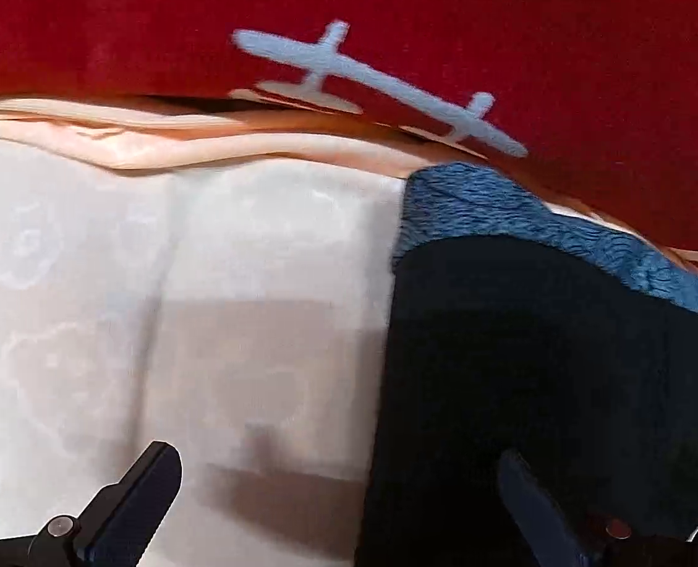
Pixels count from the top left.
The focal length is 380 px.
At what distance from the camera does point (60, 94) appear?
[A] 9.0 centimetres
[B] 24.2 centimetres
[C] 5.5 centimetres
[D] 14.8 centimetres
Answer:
[D] 14.8 centimetres
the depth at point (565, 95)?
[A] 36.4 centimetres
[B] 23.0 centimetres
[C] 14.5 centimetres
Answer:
[C] 14.5 centimetres
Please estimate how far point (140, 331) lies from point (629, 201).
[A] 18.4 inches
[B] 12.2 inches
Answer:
[B] 12.2 inches
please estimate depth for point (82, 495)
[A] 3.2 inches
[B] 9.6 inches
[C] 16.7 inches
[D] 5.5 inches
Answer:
[D] 5.5 inches
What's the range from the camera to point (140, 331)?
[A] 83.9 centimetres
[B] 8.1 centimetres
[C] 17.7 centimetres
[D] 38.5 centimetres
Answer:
[C] 17.7 centimetres
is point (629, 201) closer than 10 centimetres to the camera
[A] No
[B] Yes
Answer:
[A] No
